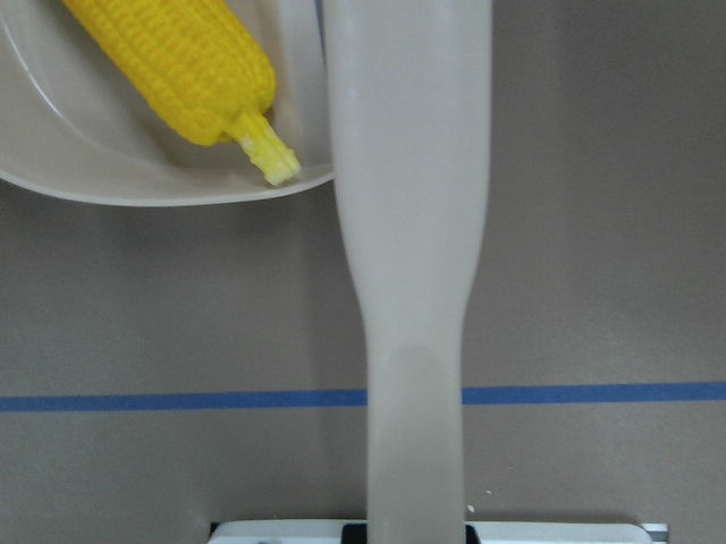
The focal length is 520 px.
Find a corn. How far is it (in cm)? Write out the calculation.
Pixel: (187, 53)
Edges: (153, 109), (247, 30)
Apparent size = √((247 − 153)² + (109 − 30)²) = 123 px
Physical size ≈ 5.0 cm
Distance from the camera = focal length × physical size ÷ apparent size = 520 × 5.0 ÷ 123 = 21.1 cm
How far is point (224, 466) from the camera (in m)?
0.31
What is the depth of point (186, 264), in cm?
27.8
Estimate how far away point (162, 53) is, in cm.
20.1
